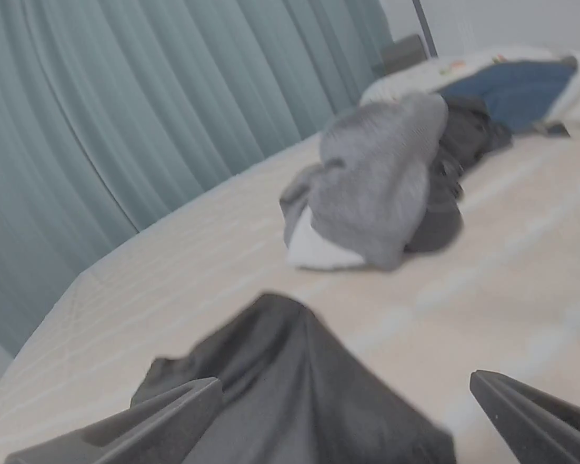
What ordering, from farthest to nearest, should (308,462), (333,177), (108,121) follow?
(108,121) > (333,177) > (308,462)

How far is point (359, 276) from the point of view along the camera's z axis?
222mm

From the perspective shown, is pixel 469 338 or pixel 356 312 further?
pixel 356 312

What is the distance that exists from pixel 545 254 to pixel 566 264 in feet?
0.06

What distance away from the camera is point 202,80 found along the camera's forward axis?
3.977 feet

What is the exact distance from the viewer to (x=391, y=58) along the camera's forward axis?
122.4 cm

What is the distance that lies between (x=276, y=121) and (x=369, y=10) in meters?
0.82

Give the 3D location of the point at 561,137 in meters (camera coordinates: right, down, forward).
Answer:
(0.352, -0.133, 0.241)

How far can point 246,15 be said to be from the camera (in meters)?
1.13

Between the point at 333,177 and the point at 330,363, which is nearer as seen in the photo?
the point at 330,363

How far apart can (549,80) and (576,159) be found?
0.376 feet

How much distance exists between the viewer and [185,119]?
4.146 ft

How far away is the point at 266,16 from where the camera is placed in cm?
114.5

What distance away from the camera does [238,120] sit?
1.31 meters

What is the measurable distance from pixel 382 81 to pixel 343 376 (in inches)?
41.96

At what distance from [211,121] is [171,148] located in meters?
0.23

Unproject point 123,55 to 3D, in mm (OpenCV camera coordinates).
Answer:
(-823, -832, 1099)

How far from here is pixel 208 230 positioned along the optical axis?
0.58 m

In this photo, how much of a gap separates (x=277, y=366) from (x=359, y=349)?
0.06m

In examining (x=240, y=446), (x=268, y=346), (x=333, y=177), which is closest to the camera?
(x=240, y=446)

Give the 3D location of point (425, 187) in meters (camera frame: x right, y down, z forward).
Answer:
(0.108, -0.037, 0.201)

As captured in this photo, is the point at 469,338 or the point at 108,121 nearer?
the point at 469,338

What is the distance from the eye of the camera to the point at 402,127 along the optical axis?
0.20 m
